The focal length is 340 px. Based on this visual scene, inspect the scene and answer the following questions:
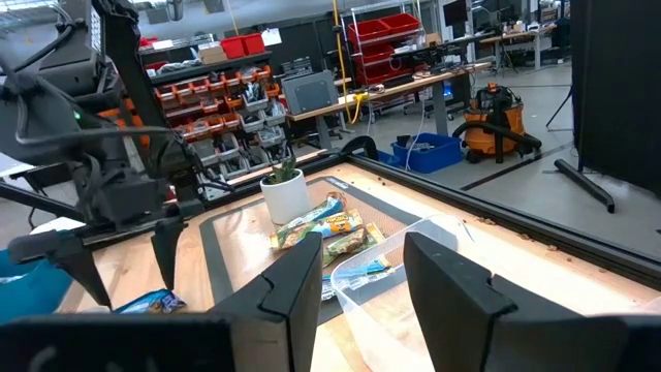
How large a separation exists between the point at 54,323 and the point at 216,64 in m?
2.32

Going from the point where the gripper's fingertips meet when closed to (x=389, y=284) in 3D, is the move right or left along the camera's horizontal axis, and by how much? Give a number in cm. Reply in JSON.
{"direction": "right", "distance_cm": 5.1}

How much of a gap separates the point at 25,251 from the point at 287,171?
34.6 centimetres

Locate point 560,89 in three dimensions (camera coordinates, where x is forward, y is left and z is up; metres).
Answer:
(4.273, -2.924, 1.273)

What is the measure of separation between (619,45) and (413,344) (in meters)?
2.28

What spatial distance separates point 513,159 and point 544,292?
2.68 metres

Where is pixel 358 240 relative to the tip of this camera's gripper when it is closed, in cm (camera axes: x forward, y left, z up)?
(32.7, -2.4, -4.8)

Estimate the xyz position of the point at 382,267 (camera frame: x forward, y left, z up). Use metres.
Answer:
(0.377, -0.057, -0.088)

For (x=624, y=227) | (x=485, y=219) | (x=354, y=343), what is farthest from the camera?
(x=624, y=227)

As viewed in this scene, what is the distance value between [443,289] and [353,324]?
207mm

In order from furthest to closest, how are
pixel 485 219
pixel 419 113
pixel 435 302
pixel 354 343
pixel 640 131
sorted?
pixel 419 113
pixel 640 131
pixel 485 219
pixel 354 343
pixel 435 302

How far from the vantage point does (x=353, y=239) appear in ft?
1.44

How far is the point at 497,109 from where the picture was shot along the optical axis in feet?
8.30

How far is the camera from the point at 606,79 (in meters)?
1.92

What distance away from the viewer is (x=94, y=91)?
34.9 centimetres

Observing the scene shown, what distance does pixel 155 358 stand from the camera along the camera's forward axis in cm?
3.6

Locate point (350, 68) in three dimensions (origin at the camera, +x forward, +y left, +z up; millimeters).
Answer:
(4566, -249, 1631)

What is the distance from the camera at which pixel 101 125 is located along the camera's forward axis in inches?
13.77

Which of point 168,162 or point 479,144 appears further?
point 479,144

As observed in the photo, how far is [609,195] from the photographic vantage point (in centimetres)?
184.7

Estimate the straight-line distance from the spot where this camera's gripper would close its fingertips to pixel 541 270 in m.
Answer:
0.31

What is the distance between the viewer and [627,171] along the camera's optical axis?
1.93m

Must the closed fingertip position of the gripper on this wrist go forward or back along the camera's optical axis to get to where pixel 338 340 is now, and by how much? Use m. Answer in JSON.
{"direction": "forward", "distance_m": 0.201}

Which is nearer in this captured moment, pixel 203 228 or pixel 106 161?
pixel 106 161

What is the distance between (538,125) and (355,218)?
11.363 ft

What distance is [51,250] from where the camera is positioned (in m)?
0.31
